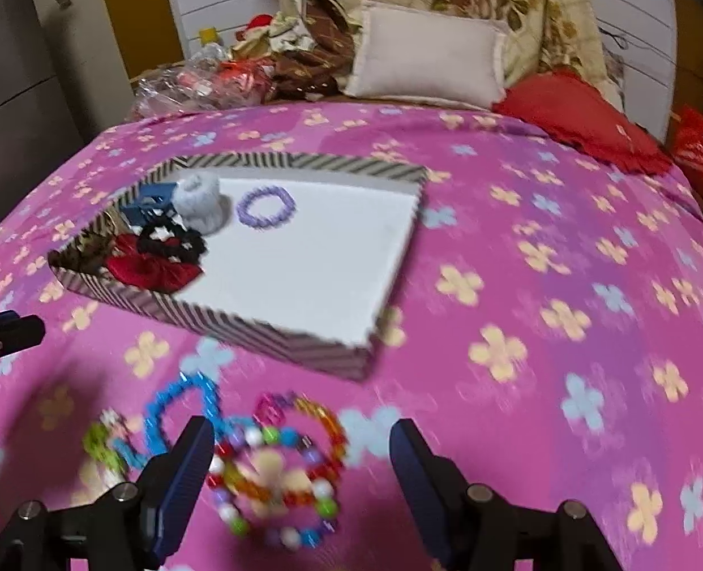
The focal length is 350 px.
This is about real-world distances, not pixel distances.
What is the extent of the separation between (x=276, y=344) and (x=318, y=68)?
0.855 m

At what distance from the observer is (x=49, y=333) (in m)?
0.237

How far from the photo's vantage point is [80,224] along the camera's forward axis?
387mm

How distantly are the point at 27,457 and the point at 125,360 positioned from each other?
0.387 feet

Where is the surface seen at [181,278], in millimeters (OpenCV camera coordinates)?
(-139, -9, 262)

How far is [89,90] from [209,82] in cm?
101.9

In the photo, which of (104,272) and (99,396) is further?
(104,272)

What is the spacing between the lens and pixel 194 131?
0.626m

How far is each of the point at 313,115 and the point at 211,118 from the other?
0.272 metres

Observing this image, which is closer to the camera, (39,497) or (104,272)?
(39,497)

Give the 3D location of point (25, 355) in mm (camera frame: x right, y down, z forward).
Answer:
(-310, 55, 217)

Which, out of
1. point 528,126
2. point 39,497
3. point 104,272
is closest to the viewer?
point 39,497

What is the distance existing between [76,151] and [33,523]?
1679 millimetres

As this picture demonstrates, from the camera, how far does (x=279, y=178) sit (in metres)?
0.383

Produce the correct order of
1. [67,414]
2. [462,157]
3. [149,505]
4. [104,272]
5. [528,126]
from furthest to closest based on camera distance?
1. [528,126]
2. [462,157]
3. [104,272]
4. [67,414]
5. [149,505]

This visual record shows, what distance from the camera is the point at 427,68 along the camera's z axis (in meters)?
0.745

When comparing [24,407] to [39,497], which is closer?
[39,497]

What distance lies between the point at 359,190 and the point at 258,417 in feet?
0.839

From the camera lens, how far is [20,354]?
0.712 feet

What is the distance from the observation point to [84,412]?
0.179 meters

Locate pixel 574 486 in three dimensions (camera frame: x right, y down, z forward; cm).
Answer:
(13.3, 10.4, 14.2)

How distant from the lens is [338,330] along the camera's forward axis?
0.746 ft

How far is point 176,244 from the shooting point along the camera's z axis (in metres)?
0.294
